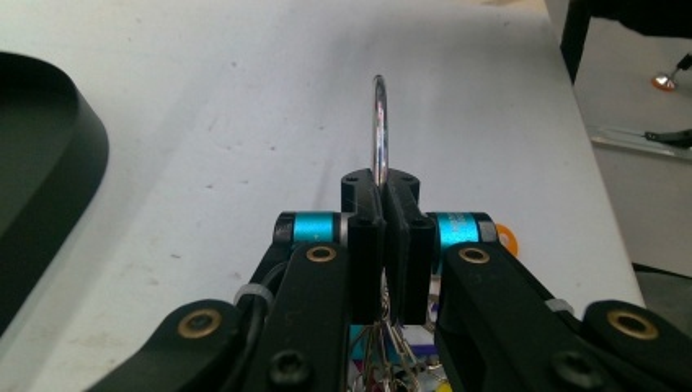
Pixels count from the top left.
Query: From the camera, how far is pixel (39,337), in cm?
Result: 15 centimeters
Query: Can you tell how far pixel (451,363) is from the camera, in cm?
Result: 7 centimeters
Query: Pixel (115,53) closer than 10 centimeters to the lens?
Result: Nope
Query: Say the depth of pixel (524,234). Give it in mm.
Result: 186 millimeters
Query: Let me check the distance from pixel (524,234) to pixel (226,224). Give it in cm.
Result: 16 centimeters
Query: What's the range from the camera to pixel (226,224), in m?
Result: 0.18 meters
